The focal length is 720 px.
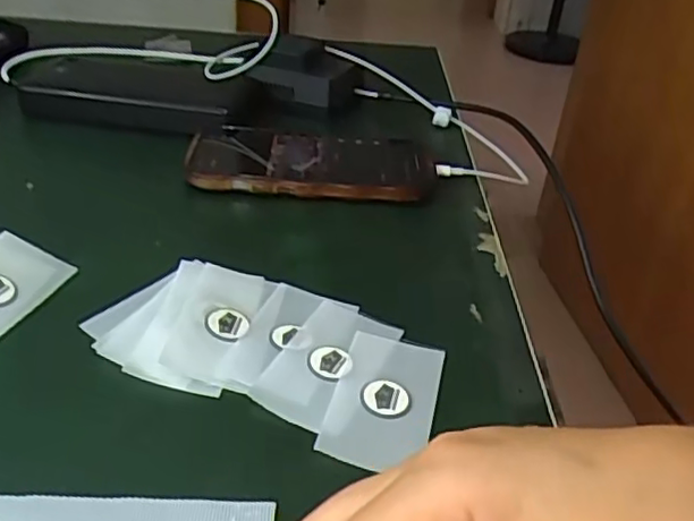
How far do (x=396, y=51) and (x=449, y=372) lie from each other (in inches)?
18.59

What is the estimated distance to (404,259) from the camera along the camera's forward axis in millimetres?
376

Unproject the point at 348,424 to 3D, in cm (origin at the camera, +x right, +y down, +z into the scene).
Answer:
(0.1, 6.3, 27.7)

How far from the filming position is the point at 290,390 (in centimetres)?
28.8

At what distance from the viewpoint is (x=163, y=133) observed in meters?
0.491

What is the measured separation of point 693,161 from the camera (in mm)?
1140

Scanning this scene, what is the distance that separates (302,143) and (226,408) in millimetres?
230

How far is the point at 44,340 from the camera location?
304mm

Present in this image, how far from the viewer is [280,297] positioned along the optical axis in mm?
334

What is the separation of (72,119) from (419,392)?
32.9 centimetres

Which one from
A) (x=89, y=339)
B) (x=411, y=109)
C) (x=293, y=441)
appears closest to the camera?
(x=293, y=441)

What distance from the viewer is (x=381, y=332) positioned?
1.064ft

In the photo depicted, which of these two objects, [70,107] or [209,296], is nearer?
[209,296]

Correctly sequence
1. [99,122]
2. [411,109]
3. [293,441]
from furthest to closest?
[411,109] → [99,122] → [293,441]

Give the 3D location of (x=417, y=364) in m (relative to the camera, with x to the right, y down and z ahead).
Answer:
(0.031, 0.045, 0.310)

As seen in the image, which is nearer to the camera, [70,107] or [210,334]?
[210,334]

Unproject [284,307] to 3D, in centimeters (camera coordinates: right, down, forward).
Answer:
(-2.9, 2.2, 33.1)

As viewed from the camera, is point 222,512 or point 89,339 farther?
point 89,339

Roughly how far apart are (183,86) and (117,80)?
48 millimetres

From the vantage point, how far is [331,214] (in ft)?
1.355

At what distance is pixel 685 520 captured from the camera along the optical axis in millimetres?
160

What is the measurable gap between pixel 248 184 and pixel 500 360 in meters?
0.188

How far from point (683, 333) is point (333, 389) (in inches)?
40.50
